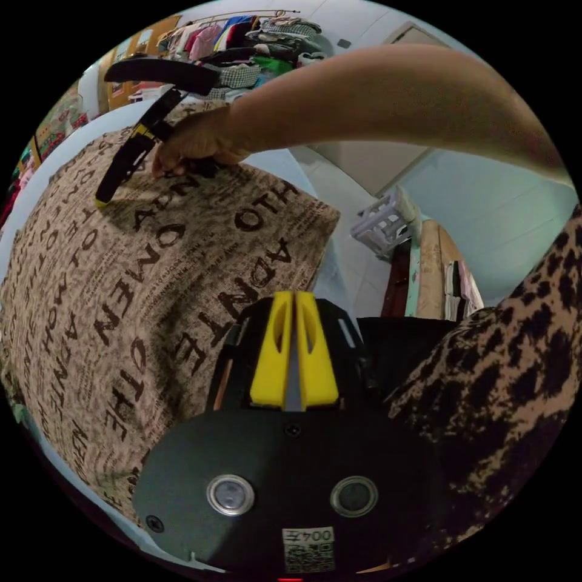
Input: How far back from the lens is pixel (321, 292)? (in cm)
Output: 18.4
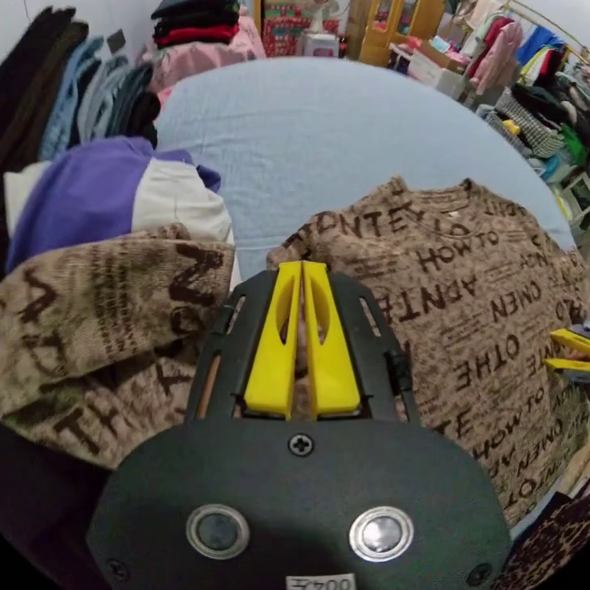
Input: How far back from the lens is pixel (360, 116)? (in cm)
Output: 33.9
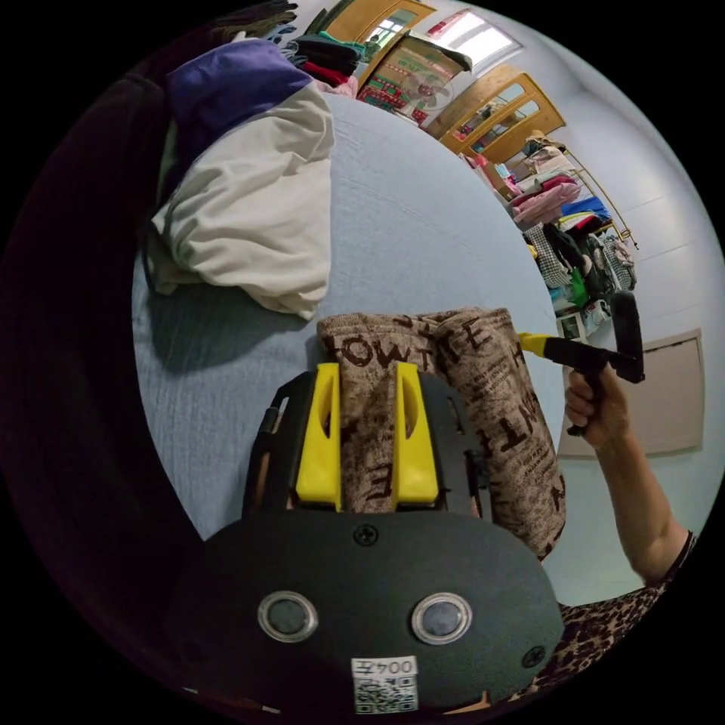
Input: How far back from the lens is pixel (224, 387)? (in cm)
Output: 12.7
